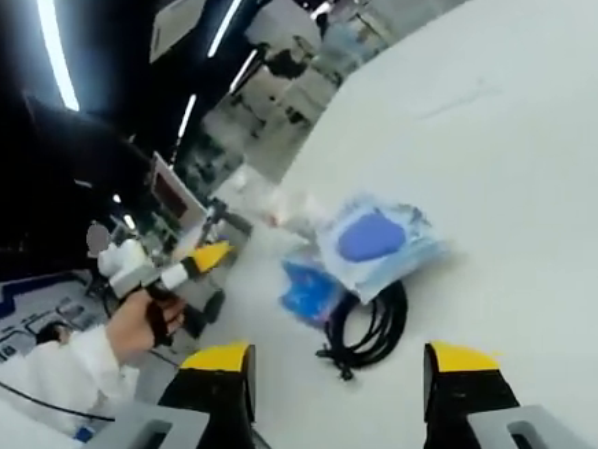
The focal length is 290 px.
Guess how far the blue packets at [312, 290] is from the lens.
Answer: 39.4 centimetres
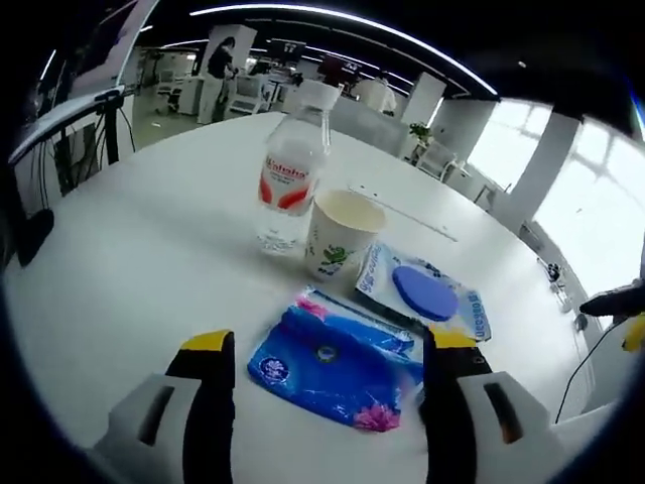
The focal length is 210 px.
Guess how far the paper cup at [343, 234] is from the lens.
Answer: 17.8 centimetres
